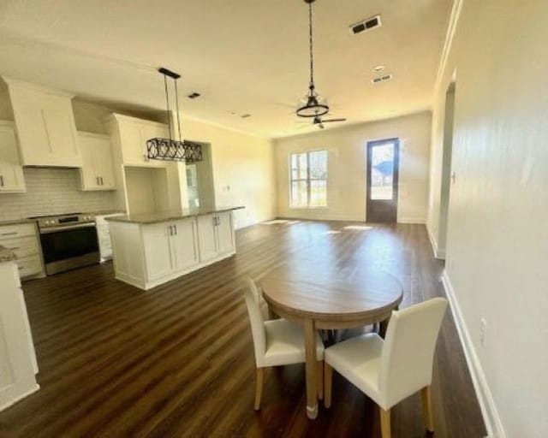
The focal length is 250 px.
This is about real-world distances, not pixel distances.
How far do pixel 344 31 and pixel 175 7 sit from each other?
5.91 ft

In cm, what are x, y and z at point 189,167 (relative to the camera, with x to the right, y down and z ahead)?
(-242, -148, 718)

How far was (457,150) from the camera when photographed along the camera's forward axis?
98.7 inches

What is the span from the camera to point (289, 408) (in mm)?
1502

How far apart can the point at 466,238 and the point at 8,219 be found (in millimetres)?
6184

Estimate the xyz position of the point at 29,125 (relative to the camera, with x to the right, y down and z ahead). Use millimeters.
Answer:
(-3772, -1447, 3869)

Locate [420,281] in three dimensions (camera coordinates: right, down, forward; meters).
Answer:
(1.86, 0.80, 3.18)

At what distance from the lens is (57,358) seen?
206 centimetres

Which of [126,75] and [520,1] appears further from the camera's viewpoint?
[126,75]

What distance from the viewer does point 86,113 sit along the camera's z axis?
4859mm

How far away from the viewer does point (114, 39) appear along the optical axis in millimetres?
2840

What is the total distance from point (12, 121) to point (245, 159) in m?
5.14

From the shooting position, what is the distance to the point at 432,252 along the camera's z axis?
4.33 meters

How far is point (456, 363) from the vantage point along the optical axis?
1.83 metres

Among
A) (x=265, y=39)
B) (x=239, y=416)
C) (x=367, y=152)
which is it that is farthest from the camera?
(x=367, y=152)

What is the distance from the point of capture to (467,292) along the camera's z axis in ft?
6.58

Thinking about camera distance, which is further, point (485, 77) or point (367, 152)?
point (367, 152)

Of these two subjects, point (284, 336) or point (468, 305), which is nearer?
point (284, 336)

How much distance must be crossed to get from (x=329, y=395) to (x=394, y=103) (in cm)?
606

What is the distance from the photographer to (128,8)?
237cm

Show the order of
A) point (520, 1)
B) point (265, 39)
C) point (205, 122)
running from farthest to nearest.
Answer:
point (205, 122)
point (265, 39)
point (520, 1)

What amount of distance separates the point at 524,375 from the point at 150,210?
656 cm

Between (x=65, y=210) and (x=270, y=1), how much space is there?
4862mm
